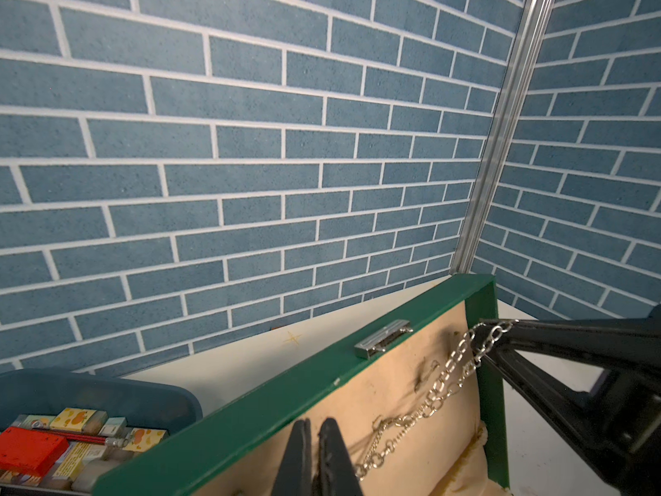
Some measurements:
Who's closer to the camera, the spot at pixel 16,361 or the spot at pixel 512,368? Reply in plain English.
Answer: The spot at pixel 512,368 is nearer the lens.
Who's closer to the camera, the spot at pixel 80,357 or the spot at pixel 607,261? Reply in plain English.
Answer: The spot at pixel 80,357 is nearer the lens.
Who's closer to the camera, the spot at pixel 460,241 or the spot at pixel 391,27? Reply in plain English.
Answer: The spot at pixel 391,27 is nearer the lens.
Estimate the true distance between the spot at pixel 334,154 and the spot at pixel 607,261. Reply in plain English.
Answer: It's about 498 mm.
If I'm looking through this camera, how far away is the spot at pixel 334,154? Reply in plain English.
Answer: I'd say 424 mm.
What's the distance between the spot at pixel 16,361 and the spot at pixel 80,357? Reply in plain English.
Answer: Somewhere around 55 mm.
